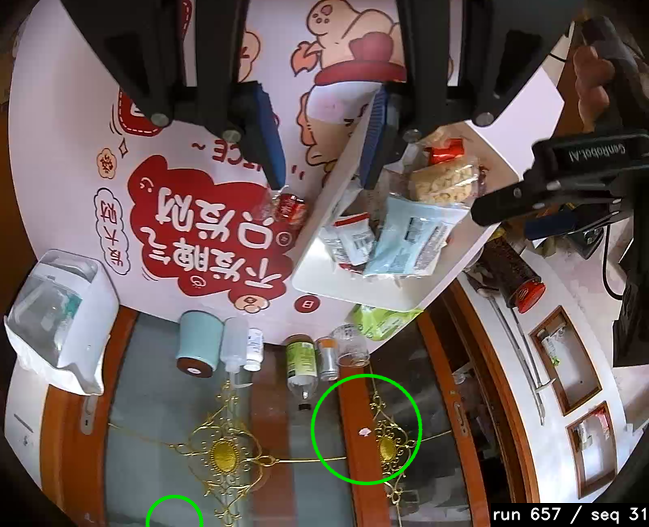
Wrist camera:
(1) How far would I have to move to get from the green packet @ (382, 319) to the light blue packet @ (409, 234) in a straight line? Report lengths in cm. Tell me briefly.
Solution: Close to 26.1 centimeters.
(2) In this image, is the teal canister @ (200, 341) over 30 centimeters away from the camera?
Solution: yes
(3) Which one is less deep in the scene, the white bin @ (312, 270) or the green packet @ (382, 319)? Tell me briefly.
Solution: The white bin is in front.
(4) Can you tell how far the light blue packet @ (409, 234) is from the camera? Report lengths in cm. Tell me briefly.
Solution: It's 33.0 centimeters away.
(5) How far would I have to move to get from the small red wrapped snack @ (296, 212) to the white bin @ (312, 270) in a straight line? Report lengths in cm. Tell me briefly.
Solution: It's about 10.6 centimeters.
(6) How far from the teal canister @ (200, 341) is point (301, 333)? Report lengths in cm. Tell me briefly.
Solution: Roughly 25.7 centimeters in a straight line.
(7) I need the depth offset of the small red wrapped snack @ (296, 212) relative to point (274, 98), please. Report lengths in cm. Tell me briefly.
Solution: Estimated 7.7 centimeters.
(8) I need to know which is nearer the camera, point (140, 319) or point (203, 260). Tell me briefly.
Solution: Point (203, 260) is in front.
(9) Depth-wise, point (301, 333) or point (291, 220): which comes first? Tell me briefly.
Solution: point (291, 220)
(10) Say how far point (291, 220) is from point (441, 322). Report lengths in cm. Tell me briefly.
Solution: 124.8 centimeters
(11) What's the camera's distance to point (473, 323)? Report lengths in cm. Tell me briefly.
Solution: That's 107.1 centimeters.
